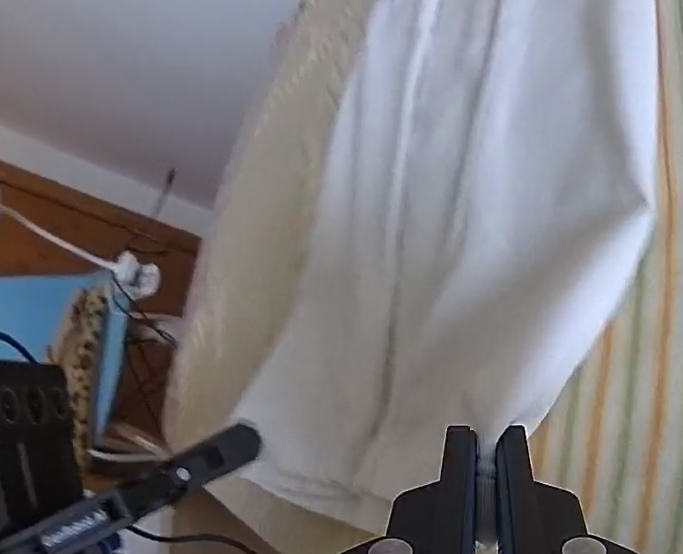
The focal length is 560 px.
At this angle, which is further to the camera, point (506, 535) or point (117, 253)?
point (117, 253)

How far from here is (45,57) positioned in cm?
110.4

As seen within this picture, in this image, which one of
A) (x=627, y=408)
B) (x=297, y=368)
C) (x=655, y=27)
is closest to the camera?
(x=627, y=408)

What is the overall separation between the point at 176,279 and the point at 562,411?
69.49 inches

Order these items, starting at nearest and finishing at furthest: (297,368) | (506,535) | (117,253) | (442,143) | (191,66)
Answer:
(506,535) < (442,143) < (297,368) < (191,66) < (117,253)

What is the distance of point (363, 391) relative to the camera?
23.3cm

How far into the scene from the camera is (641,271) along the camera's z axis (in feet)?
0.441

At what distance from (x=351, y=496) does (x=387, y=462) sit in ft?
0.158

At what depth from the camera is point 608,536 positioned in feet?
0.391

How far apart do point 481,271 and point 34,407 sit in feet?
0.811

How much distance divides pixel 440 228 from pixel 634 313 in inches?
3.91

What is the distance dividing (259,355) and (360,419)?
6.08 inches

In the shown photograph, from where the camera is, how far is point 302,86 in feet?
1.621

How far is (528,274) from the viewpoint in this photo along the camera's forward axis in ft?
0.537

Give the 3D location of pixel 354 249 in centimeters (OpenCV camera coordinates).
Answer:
(0.6, -1.3, 27.8)

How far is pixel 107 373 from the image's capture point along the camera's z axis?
86.5 cm

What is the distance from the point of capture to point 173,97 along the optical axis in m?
1.199

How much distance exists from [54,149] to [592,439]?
190.6 centimetres

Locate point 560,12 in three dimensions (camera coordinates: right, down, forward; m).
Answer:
(0.083, -0.109, 0.196)

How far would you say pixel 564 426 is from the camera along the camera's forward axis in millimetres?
143

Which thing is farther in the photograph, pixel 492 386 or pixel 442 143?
pixel 442 143

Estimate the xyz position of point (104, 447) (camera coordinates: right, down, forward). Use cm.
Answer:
(-40.5, 26.7, 83.6)

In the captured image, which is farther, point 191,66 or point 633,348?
point 191,66
